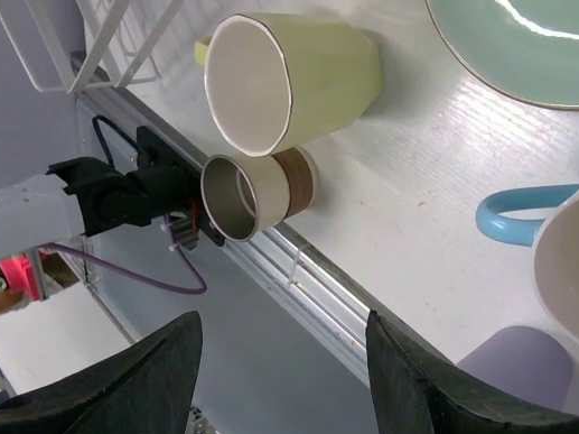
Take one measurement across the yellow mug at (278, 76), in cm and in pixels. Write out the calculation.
Actual span ≈ 12.4 cm
Endpoints: (208, 97), (376, 47)
Apparent span = √((376 - 208)² + (97 - 47)²) = 175 px
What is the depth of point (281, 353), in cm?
57.0
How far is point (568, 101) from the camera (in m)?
0.236
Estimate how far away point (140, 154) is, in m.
0.602
